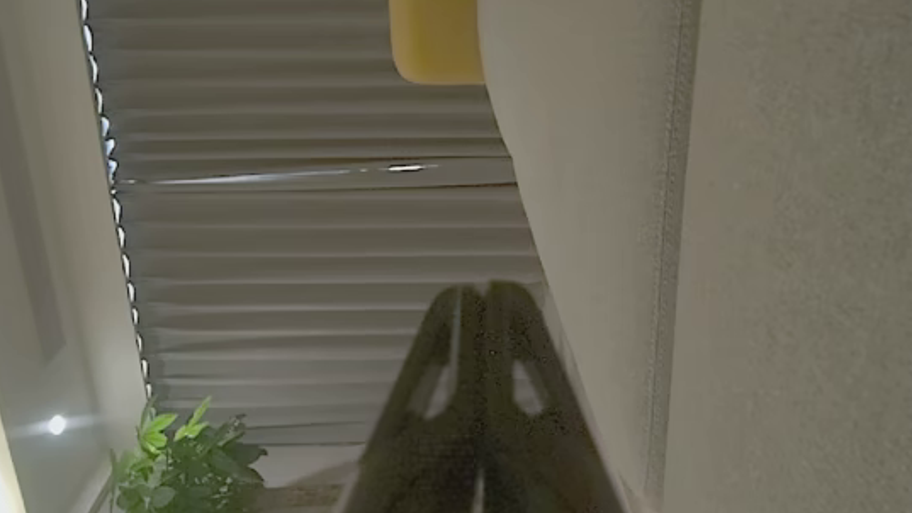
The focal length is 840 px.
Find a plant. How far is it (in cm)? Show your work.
Position in the image: (191, 484)
Opposite edges: (118, 508), (256, 502)
Apparent size = √((256 - 118)² + (508 - 502)²) = 138 px
True size ≈ 57.3 cm
Depth = focal length · true size / apparent size = 840 · 57.3 / 138 = 348.8 cm
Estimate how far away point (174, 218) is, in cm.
400.8
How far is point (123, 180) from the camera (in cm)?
394.4
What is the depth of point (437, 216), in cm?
405.2
